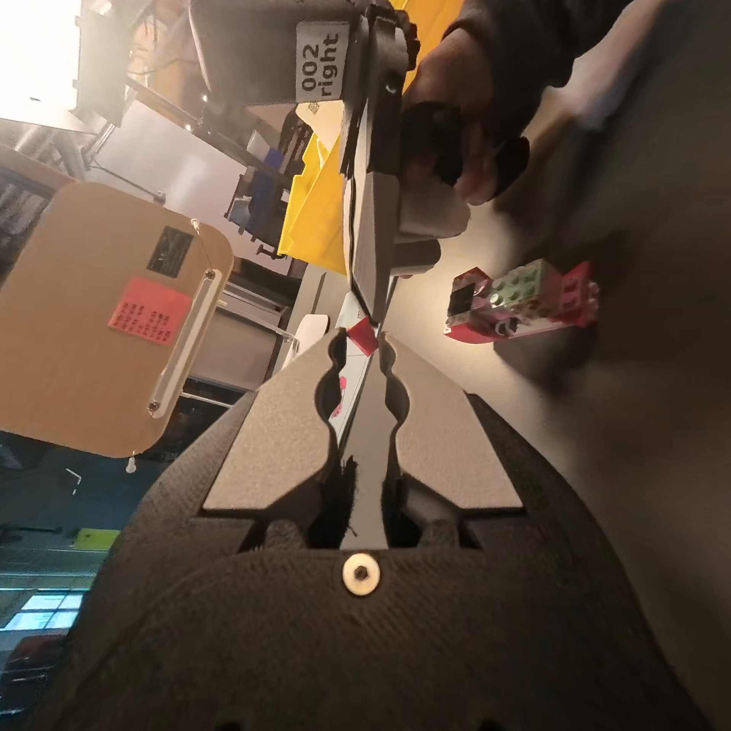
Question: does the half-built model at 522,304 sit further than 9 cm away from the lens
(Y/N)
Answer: Y

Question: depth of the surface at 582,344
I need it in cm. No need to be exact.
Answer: 14

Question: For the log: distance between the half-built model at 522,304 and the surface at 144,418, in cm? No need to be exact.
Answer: 46

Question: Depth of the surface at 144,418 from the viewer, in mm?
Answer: 404

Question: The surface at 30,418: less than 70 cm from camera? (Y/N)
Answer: Y

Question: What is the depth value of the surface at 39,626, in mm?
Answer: 3918

